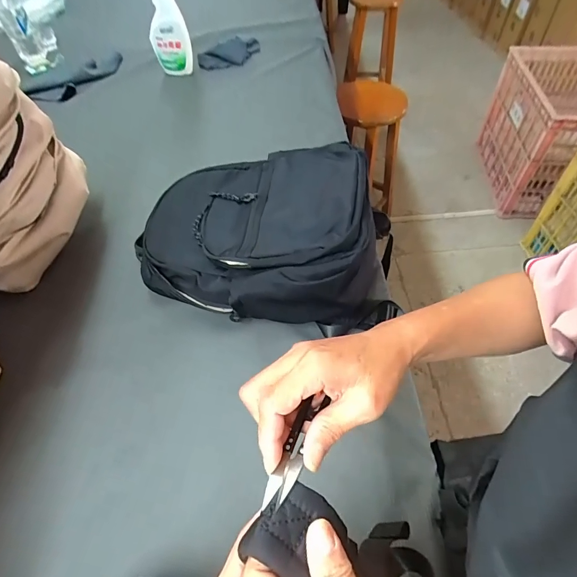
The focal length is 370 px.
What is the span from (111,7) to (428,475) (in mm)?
1545

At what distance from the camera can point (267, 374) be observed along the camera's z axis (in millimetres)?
237

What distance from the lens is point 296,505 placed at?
8.20 inches

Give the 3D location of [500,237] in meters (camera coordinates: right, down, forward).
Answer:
(0.970, -0.234, 1.683)

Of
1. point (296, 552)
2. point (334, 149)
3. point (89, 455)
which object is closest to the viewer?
point (296, 552)

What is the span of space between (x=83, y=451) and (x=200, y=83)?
106.1 cm

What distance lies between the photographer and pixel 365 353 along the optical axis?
0.238m

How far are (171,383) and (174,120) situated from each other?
98.4 centimetres

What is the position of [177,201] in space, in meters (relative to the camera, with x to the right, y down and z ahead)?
(-0.188, -0.149, 0.627)

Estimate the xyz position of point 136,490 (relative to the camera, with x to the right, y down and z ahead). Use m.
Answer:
(-0.190, 0.252, 0.460)

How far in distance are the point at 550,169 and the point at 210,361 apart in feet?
5.487

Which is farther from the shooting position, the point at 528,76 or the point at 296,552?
the point at 528,76

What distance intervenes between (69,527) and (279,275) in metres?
0.383

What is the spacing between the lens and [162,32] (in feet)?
3.730

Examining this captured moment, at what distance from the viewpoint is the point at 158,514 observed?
0.455 m

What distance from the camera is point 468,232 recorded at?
1694mm

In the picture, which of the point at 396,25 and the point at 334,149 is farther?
the point at 396,25

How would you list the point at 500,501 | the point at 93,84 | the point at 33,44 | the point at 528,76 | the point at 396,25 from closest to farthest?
the point at 500,501
the point at 93,84
the point at 33,44
the point at 528,76
the point at 396,25

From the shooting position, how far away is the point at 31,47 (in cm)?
132.7

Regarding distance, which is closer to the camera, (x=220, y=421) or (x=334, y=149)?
(x=220, y=421)

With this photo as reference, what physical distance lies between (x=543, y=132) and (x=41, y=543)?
186.1 centimetres

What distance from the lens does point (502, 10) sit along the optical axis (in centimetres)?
216.9

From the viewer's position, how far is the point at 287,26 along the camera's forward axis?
1172 millimetres
